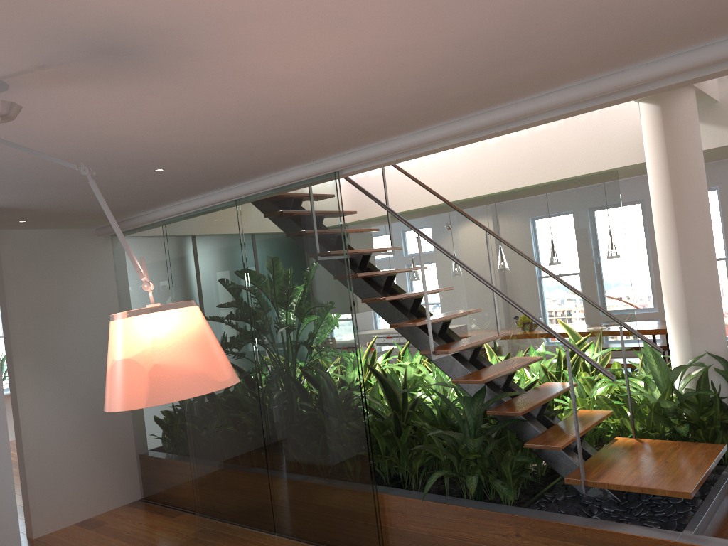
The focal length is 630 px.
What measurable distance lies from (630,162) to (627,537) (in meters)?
3.00

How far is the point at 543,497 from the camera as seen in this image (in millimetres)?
3471

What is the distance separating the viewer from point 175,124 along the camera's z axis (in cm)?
252

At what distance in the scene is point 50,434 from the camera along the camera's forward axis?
4.91 metres

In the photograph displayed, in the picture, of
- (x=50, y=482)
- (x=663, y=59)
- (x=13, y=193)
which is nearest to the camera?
(x=663, y=59)

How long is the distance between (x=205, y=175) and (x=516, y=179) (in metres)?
2.88

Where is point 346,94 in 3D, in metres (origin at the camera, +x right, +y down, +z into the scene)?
(-0.07, -0.68, 2.41)

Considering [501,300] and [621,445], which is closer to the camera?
[621,445]

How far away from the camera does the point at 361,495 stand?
12.2ft

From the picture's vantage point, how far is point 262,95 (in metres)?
2.29

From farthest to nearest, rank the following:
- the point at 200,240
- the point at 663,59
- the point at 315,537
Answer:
the point at 200,240 → the point at 315,537 → the point at 663,59

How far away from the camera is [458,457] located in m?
3.52

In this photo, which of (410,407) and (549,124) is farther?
(549,124)

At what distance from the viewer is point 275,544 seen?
161 inches

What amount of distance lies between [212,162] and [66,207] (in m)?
1.43

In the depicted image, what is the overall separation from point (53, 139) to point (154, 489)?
3.63 meters

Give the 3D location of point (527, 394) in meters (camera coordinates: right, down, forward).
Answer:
(0.96, 0.71, 3.72)

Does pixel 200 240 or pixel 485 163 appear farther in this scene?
pixel 485 163

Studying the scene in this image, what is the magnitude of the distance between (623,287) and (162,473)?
405cm

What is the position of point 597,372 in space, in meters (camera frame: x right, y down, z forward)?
(1.78, 0.76, 4.81)

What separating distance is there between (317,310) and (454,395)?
174cm

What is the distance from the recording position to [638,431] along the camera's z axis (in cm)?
382

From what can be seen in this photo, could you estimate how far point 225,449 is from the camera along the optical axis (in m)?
4.54
